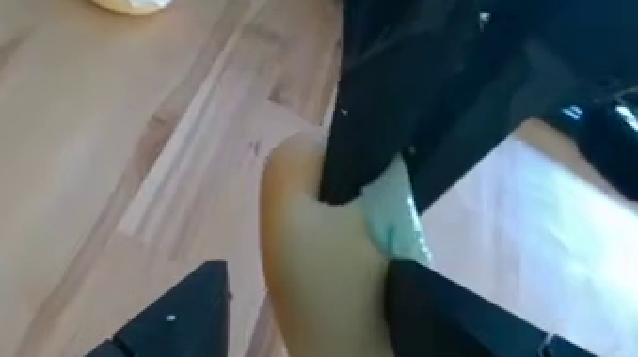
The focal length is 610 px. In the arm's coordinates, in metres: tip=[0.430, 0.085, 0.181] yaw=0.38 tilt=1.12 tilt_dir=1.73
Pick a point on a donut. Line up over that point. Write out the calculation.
Donut: pixel (328, 309)
Spot straight below the gripper: (310, 297)
Gap right in the image ≈ 0.005 m
Gap up in the image ≈ -0.002 m
Image right, in the arm's axes = (cos(yaw), sin(yaw)) = (cos(0.38), sin(0.38)) = (0.929, 0.371)
Image up, in the arm's axes = (-sin(yaw), cos(yaw)) = (-0.371, 0.929)
Move = gap right × image right + gap up × image up = 0.005 × (0.929, 0.371) + (-0.002) × (-0.371, 0.929) = (0.005, 0.000) m
Target = tip + move = (0.430, 0.085) + (0.005, 0.000) = (0.435, 0.085) m
Length of the move = √(0.005² + 0.000²) = 0.005 m
Lined up before moving (within 0.02 m)? 0.005 < 0.02, so yes
